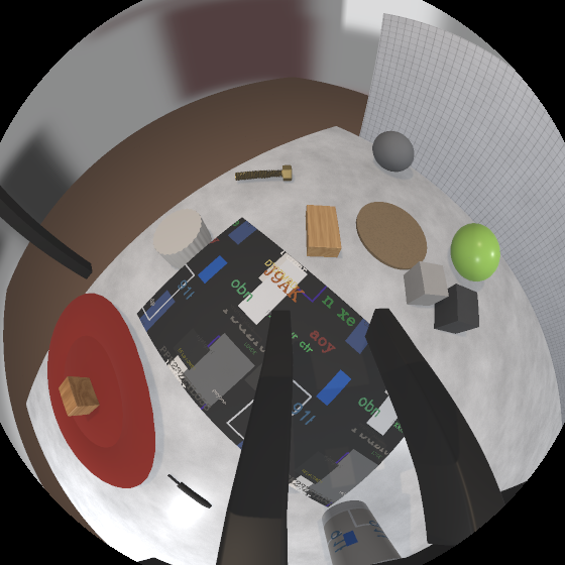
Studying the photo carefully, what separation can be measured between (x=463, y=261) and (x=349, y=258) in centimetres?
13.4

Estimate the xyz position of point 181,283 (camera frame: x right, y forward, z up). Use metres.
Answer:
(-0.086, 0.151, 0.000)

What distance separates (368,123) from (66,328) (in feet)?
2.40

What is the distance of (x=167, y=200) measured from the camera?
1.24 meters

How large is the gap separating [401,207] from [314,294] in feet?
0.61

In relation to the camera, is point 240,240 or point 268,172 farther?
point 268,172

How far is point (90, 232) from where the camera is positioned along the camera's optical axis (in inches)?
47.42

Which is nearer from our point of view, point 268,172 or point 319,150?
point 268,172

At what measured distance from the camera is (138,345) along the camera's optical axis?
0.15 metres

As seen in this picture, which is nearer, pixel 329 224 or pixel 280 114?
pixel 329 224

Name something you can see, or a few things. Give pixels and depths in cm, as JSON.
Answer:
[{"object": "box", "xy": [228, 348], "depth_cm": 13.1}, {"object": "coaster", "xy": [390, 235], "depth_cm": 19.1}, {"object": "ball", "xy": [475, 252], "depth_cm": 13.0}, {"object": "cube", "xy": [425, 284], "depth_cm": 14.0}, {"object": "bolt", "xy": [265, 174], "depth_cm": 22.0}, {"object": "block", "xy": [322, 231], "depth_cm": 17.6}]

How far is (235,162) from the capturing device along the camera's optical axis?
1366mm

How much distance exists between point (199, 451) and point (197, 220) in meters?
0.22

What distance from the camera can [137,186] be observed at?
4.507 ft

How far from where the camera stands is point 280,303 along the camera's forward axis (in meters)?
0.14

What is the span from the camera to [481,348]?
0.457ft

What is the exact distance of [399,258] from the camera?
0.591 ft

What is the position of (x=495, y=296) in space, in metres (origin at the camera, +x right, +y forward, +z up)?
(0.310, 0.162, -0.020)
